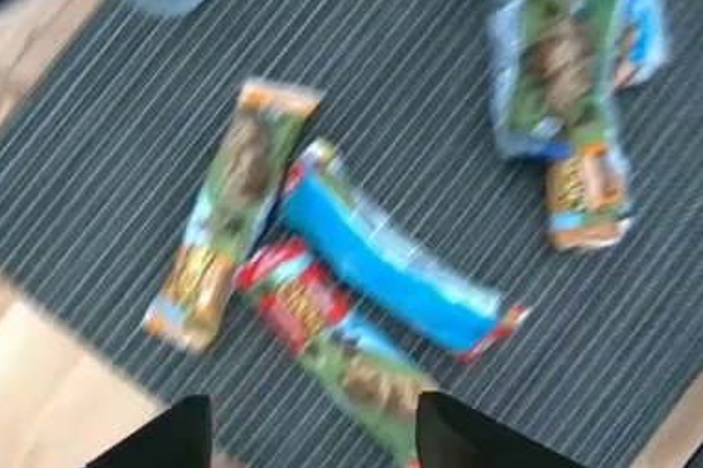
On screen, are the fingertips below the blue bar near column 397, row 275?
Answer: yes
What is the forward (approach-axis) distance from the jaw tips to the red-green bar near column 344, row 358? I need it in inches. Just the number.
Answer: 6.5
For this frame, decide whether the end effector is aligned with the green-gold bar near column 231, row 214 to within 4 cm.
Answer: yes
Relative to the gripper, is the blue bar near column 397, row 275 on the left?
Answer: no
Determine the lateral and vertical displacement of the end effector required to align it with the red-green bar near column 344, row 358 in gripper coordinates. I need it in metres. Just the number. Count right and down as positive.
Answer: (+0.027, +0.059)
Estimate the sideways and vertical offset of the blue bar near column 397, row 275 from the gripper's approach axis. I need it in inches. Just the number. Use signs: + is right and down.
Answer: (+2.1, +0.9)
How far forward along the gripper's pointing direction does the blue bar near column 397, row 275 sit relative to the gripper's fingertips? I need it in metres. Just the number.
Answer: 0.177
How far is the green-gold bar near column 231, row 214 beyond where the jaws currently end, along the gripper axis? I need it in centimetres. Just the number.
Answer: 18.2
